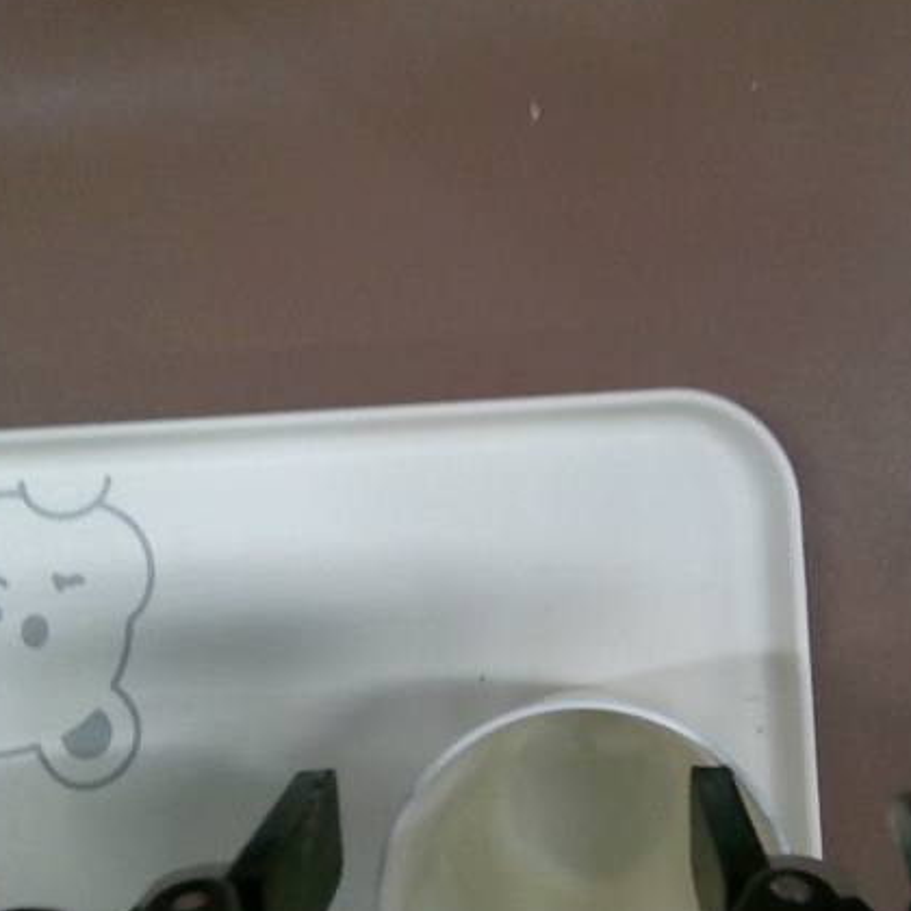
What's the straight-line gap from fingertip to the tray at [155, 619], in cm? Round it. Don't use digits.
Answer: Thirteen centimetres.
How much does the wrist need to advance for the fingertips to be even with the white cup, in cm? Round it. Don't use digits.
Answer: Five centimetres.
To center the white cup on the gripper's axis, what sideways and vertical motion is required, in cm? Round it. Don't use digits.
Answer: Zero centimetres to the right, five centimetres down.
